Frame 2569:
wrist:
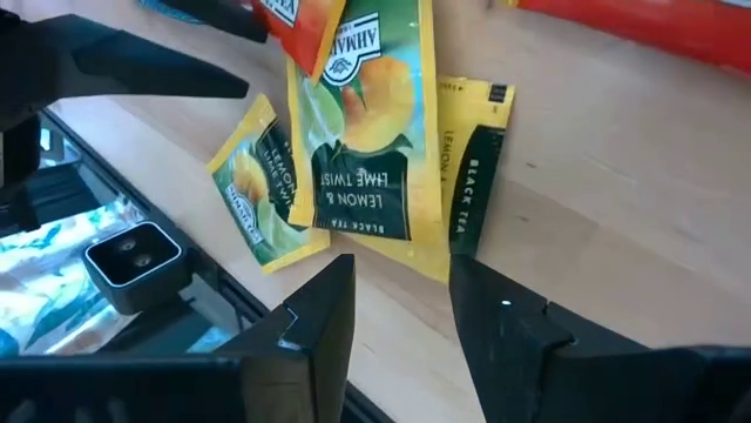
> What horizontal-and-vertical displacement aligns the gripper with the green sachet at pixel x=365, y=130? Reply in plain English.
The planar move that aligns the end effector with the green sachet at pixel x=365, y=130 is 1.3cm left and 3.8cm up.
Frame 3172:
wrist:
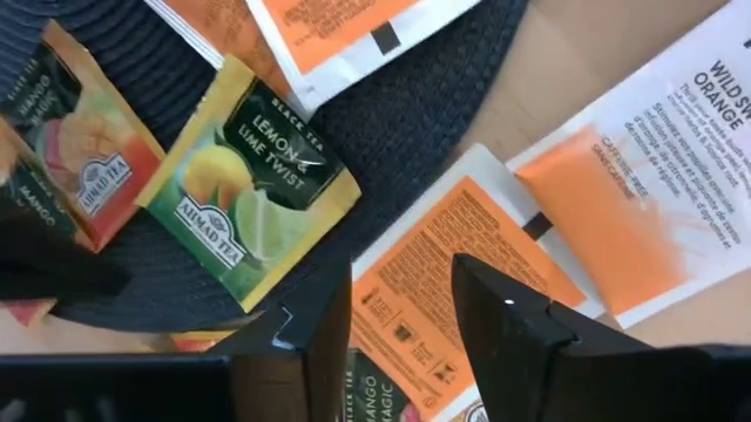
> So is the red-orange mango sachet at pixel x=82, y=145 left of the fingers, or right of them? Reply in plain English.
From the hand's current position, the red-orange mango sachet at pixel x=82, y=145 is to the left.
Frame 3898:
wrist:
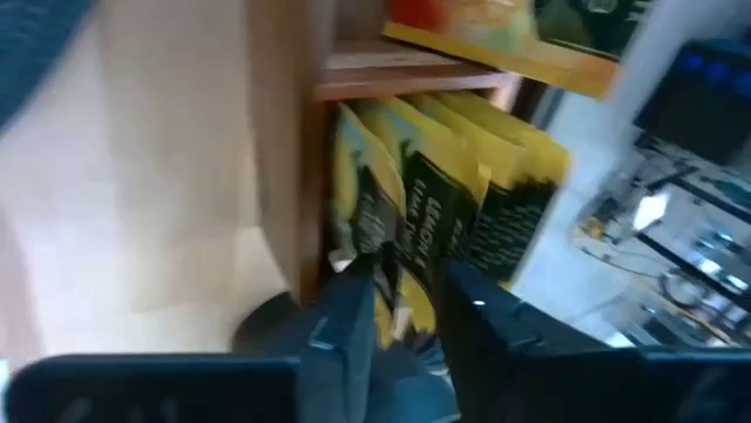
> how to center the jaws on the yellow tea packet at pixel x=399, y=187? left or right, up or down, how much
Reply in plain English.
Along its own axes, the gripper should go toward the yellow tea packet at pixel x=399, y=187 by 0.4cm left and 2.7cm up.
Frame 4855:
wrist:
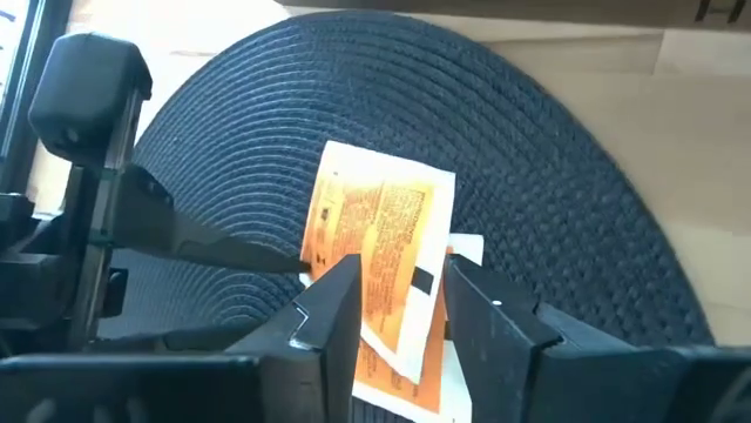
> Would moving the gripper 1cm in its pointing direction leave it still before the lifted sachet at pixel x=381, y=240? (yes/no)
Yes.
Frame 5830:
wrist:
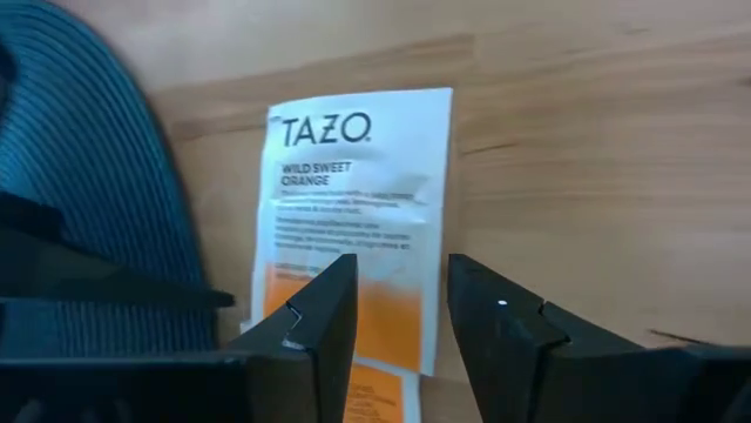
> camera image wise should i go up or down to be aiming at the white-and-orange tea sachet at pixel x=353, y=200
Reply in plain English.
To point right at the white-and-orange tea sachet at pixel x=353, y=200, the image-frame shift for the gripper is up.
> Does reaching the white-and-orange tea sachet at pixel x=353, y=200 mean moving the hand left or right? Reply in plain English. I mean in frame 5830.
To bring the tool in line with the white-and-orange tea sachet at pixel x=353, y=200, nudge it left.
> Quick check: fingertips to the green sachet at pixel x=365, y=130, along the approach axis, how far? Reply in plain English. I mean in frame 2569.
The green sachet at pixel x=365, y=130 lies ahead of the gripper tips, along the gripper axis, by 2.3cm.
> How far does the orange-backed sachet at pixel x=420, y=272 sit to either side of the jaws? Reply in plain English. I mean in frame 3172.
The left/right gap between the gripper fingers and the orange-backed sachet at pixel x=420, y=272 measures 0.6cm right.
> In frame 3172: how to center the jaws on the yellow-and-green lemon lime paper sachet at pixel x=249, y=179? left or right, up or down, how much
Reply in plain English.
To face the yellow-and-green lemon lime paper sachet at pixel x=249, y=179 head-on, the hand should translate 5.6cm left and 1.7cm up.
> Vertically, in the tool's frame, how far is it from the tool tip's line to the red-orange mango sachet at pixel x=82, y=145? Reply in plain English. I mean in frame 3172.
Measured in the wrist cam image, the red-orange mango sachet at pixel x=82, y=145's vertical distance from the end effector's aim line is 2.5cm up.
